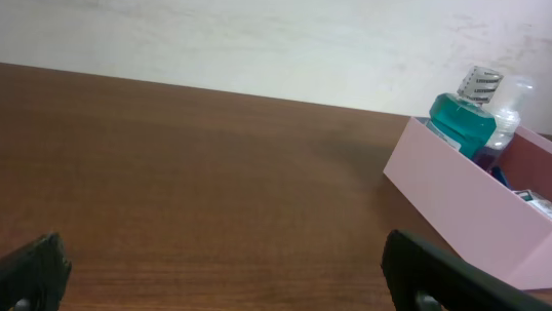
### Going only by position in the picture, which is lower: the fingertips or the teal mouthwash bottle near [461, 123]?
The fingertips.

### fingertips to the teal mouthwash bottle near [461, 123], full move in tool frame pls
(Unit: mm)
Right by 267 mm, down by 87 mm, forward by 275 mm.

